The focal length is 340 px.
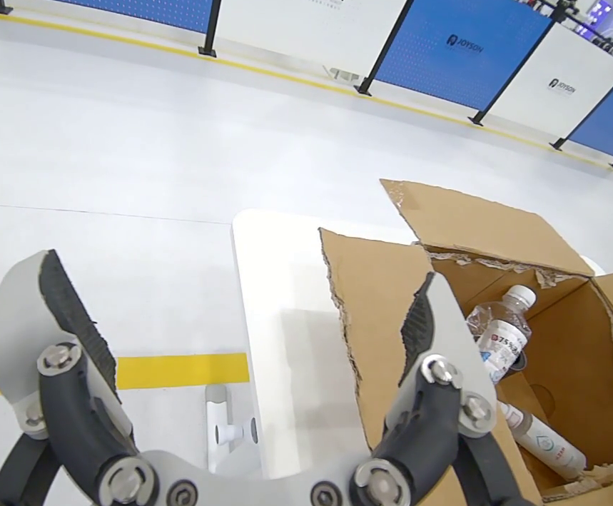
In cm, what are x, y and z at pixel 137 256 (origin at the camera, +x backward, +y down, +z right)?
(-118.5, 1.2, -61.9)

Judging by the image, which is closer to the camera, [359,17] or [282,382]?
[282,382]

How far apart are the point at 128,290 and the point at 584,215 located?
371.0cm

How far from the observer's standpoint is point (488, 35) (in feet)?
9.828

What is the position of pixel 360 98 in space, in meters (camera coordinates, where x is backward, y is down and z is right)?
(-3.072, -1.340, 0.465)

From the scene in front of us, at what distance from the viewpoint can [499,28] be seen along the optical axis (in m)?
2.969

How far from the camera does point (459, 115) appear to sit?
3.713 metres

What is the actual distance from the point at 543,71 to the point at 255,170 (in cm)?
304.9

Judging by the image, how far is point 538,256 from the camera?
46.3 centimetres

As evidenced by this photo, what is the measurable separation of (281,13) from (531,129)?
3177 millimetres

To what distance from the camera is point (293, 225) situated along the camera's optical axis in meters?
0.562

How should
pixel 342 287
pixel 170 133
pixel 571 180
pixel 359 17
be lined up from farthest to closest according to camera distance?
pixel 571 180
pixel 359 17
pixel 170 133
pixel 342 287

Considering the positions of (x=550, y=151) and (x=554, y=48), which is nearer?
(x=554, y=48)

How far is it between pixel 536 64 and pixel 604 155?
8.449 ft

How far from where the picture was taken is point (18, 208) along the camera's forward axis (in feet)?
3.599

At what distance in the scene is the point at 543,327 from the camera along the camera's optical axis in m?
0.543

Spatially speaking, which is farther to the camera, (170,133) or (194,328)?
(170,133)

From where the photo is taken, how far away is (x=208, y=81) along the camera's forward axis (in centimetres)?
227.6

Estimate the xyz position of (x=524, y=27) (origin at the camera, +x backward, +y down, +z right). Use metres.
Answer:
(-3.009, -1.866, 1.800)

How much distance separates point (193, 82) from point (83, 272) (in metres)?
1.658

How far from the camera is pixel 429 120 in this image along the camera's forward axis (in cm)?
331.7

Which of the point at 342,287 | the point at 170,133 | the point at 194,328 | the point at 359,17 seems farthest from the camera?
the point at 359,17

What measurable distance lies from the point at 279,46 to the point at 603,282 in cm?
283.7
